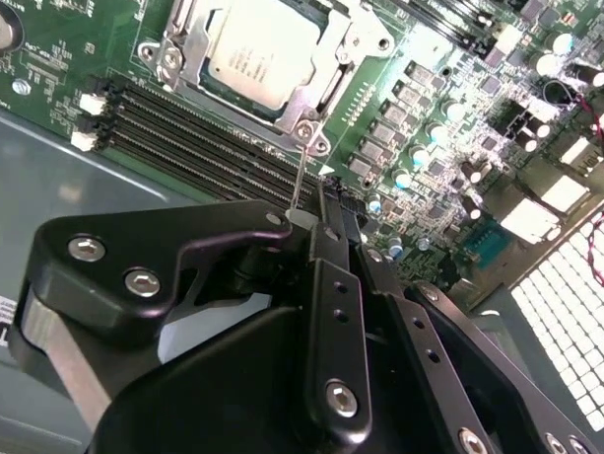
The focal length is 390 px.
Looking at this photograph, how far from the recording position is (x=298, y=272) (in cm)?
10.8

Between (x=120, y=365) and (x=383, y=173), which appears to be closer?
(x=120, y=365)

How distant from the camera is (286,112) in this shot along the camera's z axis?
7.36 inches

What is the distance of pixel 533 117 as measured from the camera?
18.5 cm

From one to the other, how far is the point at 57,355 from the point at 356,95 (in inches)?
6.42

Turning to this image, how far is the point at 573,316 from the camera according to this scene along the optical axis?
163mm

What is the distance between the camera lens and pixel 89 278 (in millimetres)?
66

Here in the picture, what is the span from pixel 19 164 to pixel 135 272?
153mm

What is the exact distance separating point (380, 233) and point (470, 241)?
0.05 m

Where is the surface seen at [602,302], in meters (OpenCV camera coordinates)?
(0.120, 0.030, 0.154)

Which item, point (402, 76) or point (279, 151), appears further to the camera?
point (279, 151)

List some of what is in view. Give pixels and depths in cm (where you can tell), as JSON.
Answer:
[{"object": "thin wire locking lever", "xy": [301, 168]}, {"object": "cpu cover", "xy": [245, 105], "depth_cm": 19.1}]

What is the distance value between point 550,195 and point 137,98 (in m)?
0.20

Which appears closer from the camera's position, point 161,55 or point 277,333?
point 277,333

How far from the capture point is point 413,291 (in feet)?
0.39

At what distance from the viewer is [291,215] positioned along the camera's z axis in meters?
0.13

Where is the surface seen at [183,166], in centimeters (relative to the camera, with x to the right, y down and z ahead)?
(-6.4, -3.3, 21.0)

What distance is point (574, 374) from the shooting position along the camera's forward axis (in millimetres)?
151
